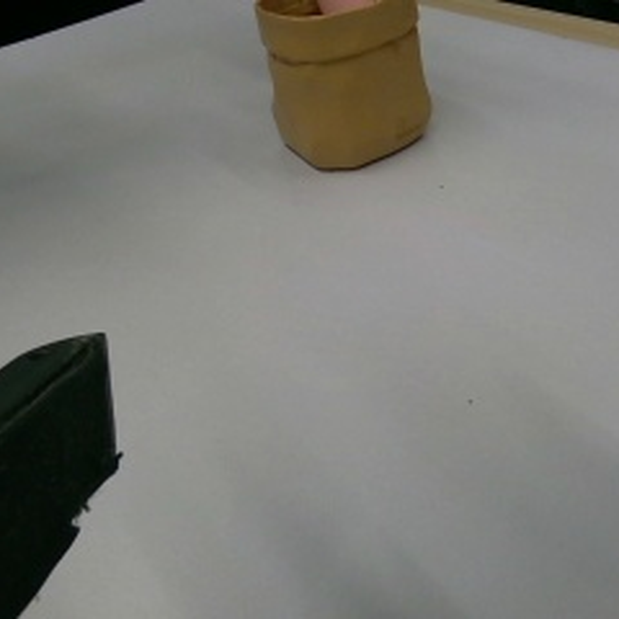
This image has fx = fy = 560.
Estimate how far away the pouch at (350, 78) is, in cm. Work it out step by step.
True span: about 7.4 cm
Edges: (273, 89), (421, 69)
Apparent span = sqrt((421 - 273)^2 + (89 - 69)^2) = 149 px
Depth = focal length * true span / apparent span = 560 * 7.4 / 149 = 27.8 cm
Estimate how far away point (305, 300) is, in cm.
22.8
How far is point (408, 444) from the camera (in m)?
0.18
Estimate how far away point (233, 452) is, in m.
0.18
